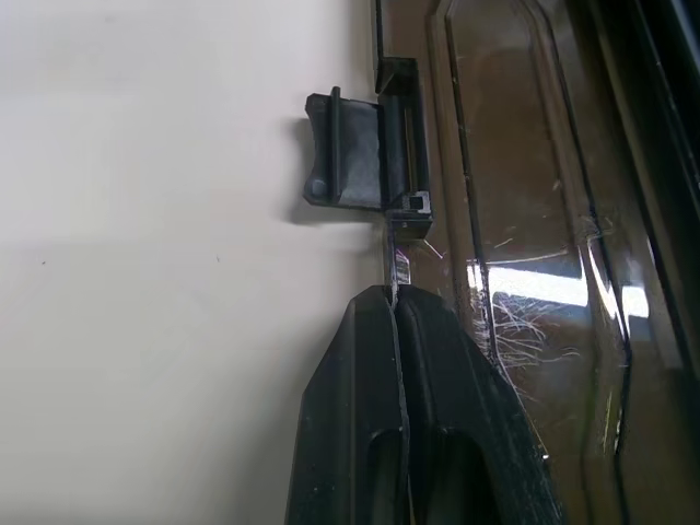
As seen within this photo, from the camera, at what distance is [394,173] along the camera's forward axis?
10.6 cm

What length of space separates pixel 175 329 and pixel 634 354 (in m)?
0.106

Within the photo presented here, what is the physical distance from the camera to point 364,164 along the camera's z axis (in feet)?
0.353

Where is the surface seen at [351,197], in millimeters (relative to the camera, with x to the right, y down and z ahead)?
(0, -16, 104)

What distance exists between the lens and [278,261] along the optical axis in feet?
0.343

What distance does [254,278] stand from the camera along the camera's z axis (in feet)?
0.336

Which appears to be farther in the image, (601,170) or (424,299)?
(601,170)

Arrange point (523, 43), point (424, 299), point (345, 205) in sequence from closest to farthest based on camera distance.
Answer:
1. point (424, 299)
2. point (345, 205)
3. point (523, 43)

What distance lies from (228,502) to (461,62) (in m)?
0.128

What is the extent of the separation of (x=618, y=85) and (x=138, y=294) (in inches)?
5.58

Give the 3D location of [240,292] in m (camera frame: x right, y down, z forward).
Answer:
(-0.026, 0.007, 0.101)

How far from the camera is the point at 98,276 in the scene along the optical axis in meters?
0.100

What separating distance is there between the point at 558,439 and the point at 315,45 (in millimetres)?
124

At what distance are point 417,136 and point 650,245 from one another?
0.067 metres

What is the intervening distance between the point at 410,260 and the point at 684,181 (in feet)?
0.245

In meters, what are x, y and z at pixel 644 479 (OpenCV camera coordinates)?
(0.062, 0.046, 0.090)

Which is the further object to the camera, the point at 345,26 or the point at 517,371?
the point at 345,26

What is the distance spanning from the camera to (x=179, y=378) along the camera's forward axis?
0.093 metres

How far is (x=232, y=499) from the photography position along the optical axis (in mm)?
83

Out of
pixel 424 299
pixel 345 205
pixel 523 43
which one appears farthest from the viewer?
pixel 523 43

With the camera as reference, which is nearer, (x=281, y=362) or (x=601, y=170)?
(x=281, y=362)

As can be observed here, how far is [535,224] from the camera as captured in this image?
111 mm

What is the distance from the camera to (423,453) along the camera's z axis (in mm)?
60
